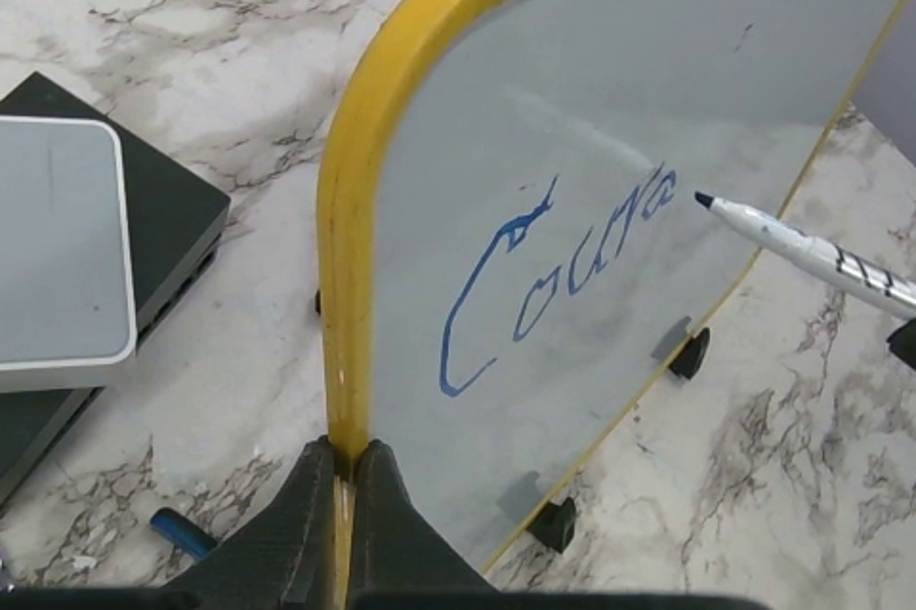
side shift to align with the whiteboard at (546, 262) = Right: 4 cm.
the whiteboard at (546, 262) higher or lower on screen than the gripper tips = Higher.
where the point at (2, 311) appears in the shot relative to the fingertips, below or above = Above.
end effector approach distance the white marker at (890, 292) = 7 cm.
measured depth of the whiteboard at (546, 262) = 16 cm.
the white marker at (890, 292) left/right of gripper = Right.
